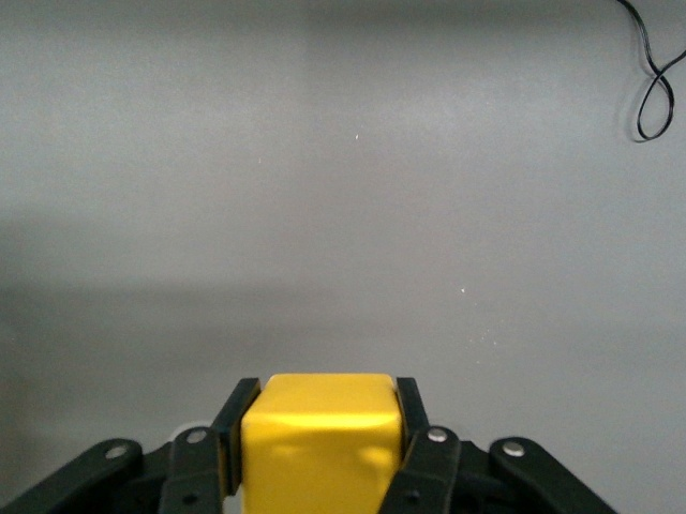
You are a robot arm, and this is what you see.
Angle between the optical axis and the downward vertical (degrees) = 12
